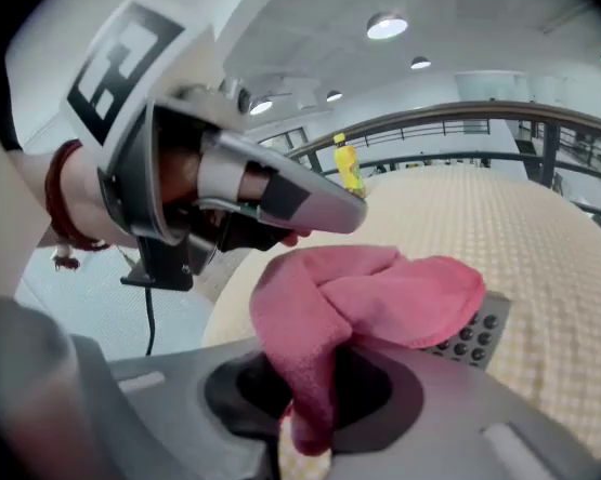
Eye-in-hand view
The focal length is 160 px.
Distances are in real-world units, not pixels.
distance between the spot at pixel (415, 185) and the spot at pixel (288, 107)	546 cm
camera range to the spot at pixel (382, 144)	600 cm
the spot at pixel (382, 144) / the spot at pixel (287, 144) distance	407 cm
